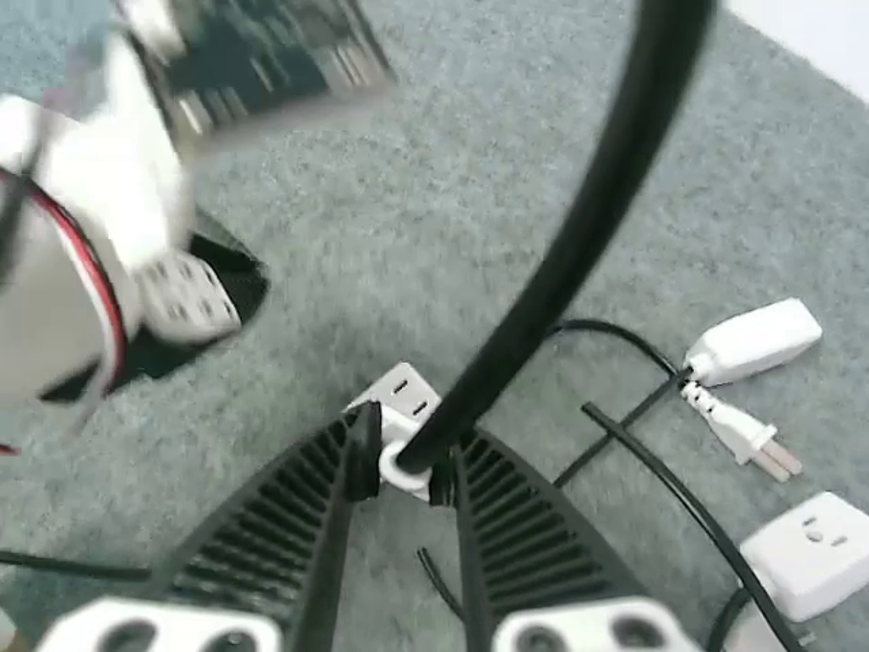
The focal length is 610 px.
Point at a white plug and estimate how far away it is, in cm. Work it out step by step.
Location: (765, 338)
Endpoints: (692, 366), (813, 319)
Size in the image = √((813 - 692)² + (366 - 319)²) = 130 px
Actual size ≈ 5.6 cm
Distance from the camera = focal length · actual size / size in the image = 610 · 5.6 / 130 = 26.3 cm
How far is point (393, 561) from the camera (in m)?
0.240
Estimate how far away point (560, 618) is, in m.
0.075
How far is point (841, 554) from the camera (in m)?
0.226
